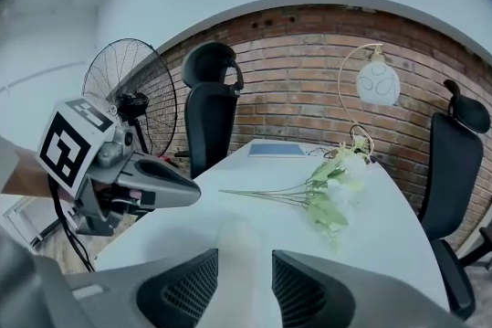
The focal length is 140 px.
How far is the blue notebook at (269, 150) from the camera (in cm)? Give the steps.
Actual size ≈ 21.8 cm
Edges: (249, 150), (302, 150)
Size in the image = 302 - 249 = 53 px
Distance = focal length · actual size / size in the image = 140 · 21.8 / 53 = 57.6 cm
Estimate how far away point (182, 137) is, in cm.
112.1
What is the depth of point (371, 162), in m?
0.441
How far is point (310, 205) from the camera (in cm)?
23.3
